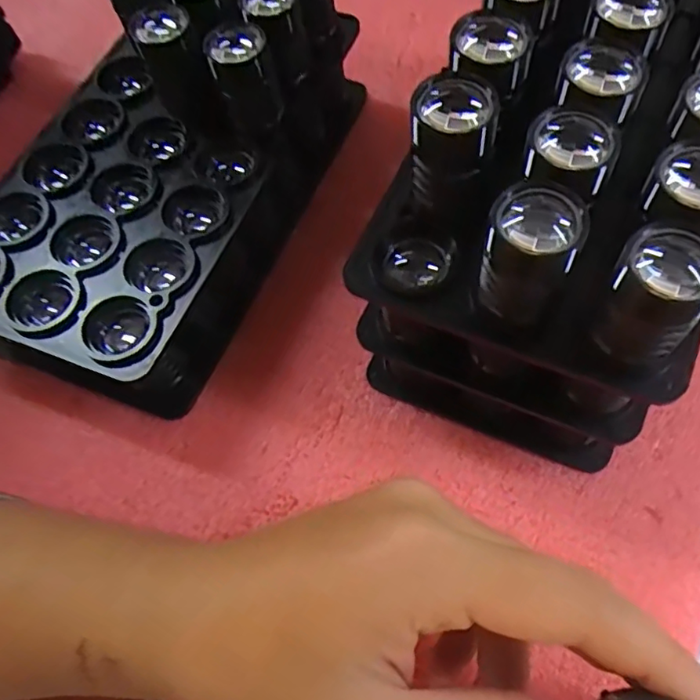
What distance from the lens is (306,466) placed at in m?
0.216

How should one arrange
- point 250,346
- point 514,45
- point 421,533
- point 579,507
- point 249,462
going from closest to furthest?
point 421,533, point 514,45, point 579,507, point 249,462, point 250,346

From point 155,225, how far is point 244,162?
0.044 m

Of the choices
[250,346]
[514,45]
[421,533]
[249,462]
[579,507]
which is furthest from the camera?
[250,346]

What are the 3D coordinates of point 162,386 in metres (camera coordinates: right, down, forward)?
(-0.073, 0.015, 0.229)

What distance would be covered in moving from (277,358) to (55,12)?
0.824 feet

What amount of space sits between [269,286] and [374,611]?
164 mm

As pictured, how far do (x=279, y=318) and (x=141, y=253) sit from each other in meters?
0.057

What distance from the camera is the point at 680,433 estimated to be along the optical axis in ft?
0.661

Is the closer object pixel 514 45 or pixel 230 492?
pixel 514 45

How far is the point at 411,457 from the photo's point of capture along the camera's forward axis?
211 mm

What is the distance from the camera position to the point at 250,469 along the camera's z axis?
0.711 ft

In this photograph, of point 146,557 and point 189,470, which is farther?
point 189,470

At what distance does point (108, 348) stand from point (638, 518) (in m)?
0.200

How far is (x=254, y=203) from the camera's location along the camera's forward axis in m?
0.231

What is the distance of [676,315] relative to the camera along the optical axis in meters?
0.126

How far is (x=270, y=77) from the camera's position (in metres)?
0.230

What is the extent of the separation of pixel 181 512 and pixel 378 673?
0.111 metres

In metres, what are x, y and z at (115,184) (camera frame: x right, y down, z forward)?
(-0.092, -0.065, 0.242)

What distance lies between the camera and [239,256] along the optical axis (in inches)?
9.11

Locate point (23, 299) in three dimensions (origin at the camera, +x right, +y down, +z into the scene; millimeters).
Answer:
(-117, -17, 219)

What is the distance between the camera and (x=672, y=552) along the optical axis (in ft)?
0.598

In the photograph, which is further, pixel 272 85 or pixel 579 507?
pixel 272 85
